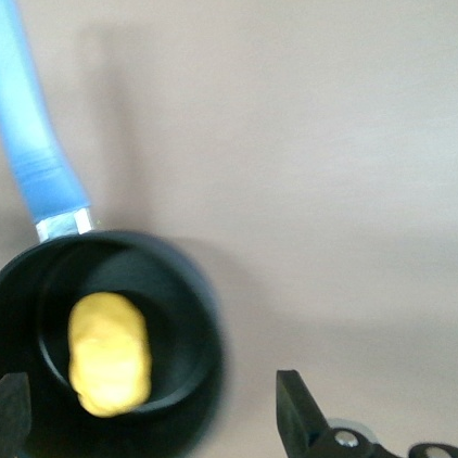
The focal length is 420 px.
camera to the yellow potato distance pls ~0.297 m
How long is the yellow potato? ~0.088 m
To pick up the yellow potato, how wide is it across? ~0.056 m
